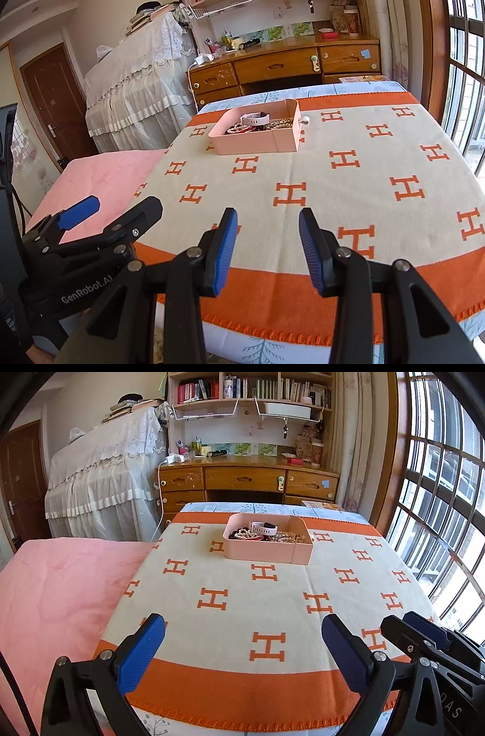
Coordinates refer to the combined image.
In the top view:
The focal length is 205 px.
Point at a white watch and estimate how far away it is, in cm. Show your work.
Position in the image: (254, 120)
Endpoints: (240, 119), (269, 119)
Span in the image = 269 - 240 = 29 px
True span ≈ 6.1 cm
Distance = focal length × true span / span in the image = 205 × 6.1 / 29 = 43.1 cm
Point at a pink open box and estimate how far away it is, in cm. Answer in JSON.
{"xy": [253, 143], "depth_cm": 37.5}
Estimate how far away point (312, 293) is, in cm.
17.5
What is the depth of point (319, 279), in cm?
6.7
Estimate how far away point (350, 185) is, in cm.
27.3
